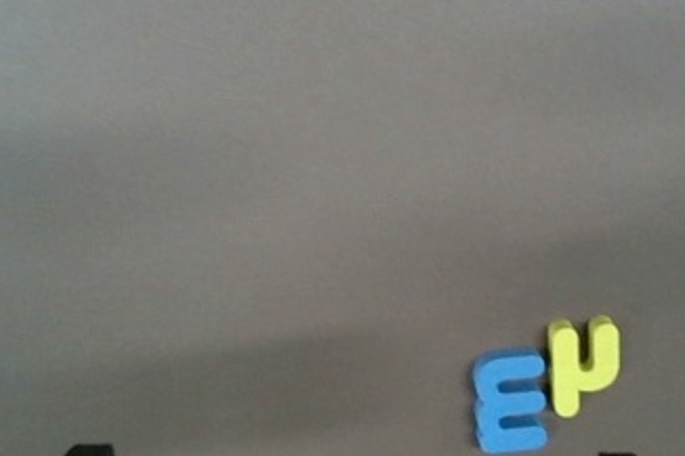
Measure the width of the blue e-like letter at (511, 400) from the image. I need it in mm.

Looks like 24 millimeters.

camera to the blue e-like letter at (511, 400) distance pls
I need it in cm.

Its depth is about 28.4 centimeters.

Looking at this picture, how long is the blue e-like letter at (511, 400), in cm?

I make the blue e-like letter at (511, 400) about 3.8 centimeters.

